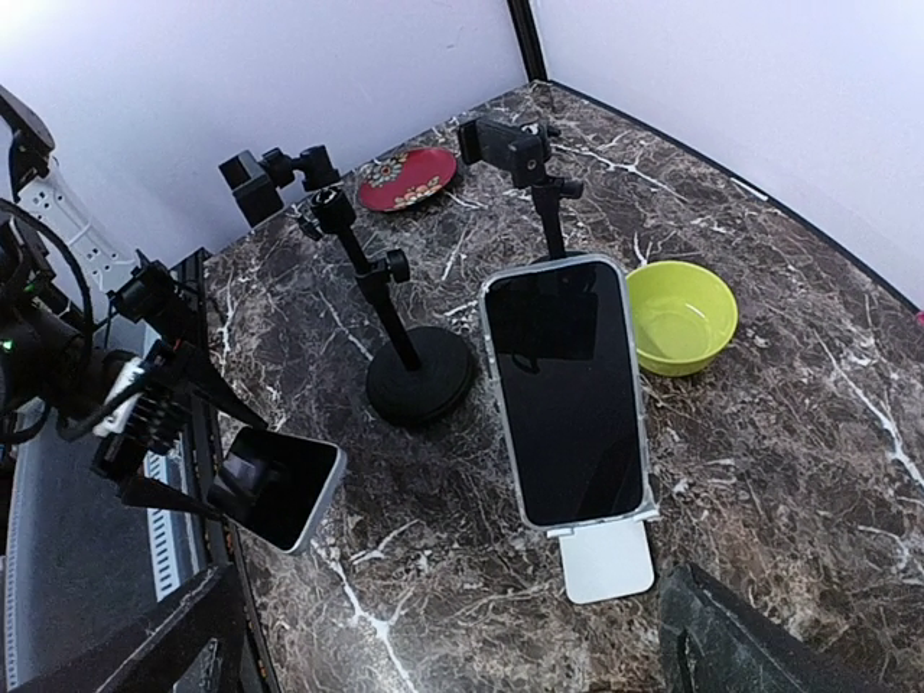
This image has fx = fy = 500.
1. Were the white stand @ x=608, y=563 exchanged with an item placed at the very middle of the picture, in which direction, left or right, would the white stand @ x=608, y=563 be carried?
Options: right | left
left
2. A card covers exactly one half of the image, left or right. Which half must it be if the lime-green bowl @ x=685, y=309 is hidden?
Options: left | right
right
